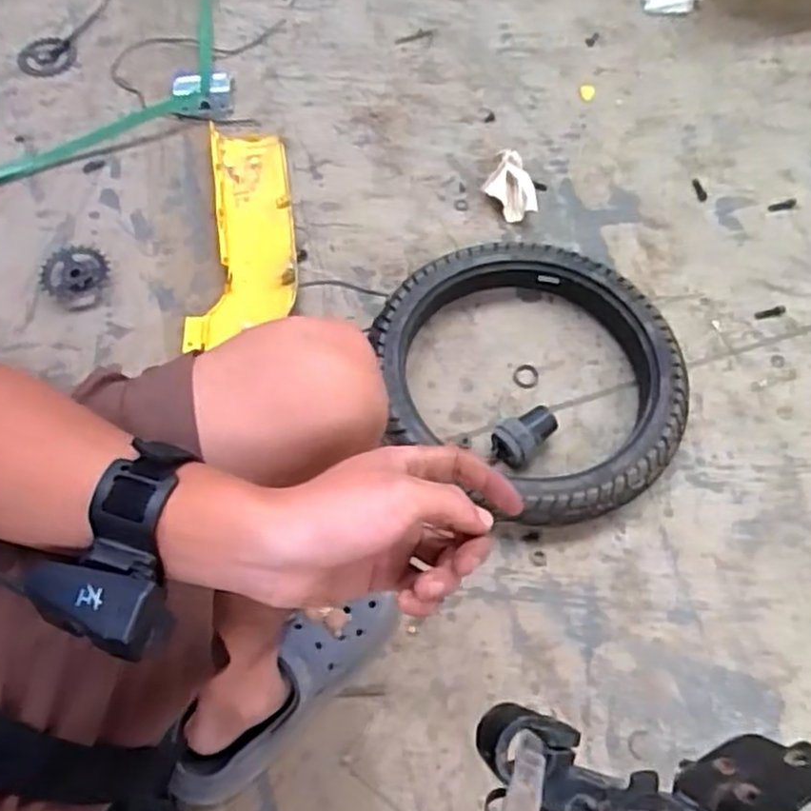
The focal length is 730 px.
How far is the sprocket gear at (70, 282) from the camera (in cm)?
93.1
